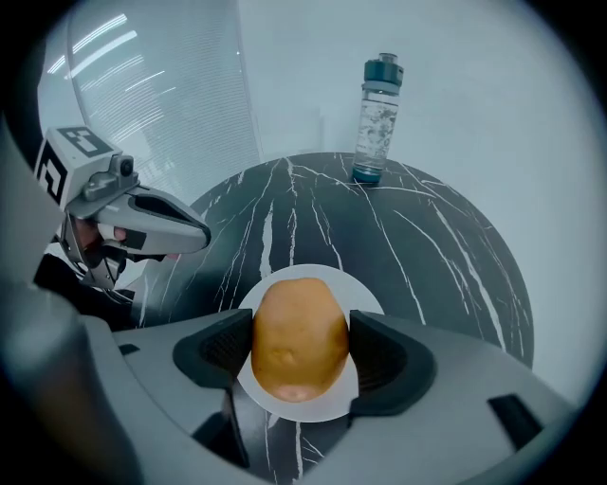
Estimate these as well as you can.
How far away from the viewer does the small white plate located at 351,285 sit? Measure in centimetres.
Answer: around 14.5cm
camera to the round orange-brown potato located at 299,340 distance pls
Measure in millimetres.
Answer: around 64mm
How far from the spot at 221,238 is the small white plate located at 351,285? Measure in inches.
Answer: around 8.1in
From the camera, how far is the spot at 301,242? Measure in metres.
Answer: around 0.201m
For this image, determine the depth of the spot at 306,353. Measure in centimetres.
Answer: around 6.0cm
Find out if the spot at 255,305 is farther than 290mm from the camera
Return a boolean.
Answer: false
